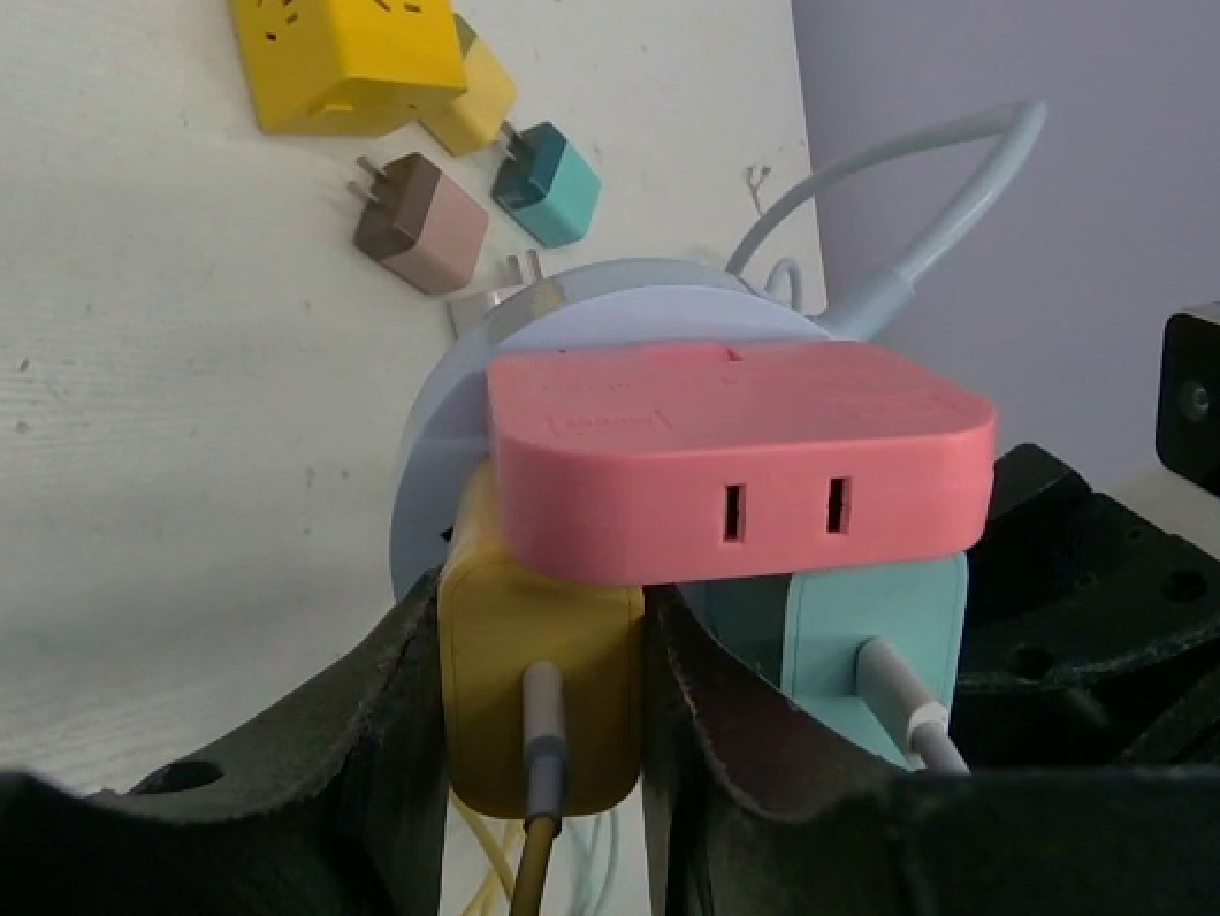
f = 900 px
From the yellow plug at 509,617, how far is the teal plug at 546,185? Roughly 12.9 in
Is the teal plug at 546,185 more than 4 in in width? Nope
Which is at less depth: the yellow plug at 509,617 or the yellow cube adaptor at 341,5? The yellow plug
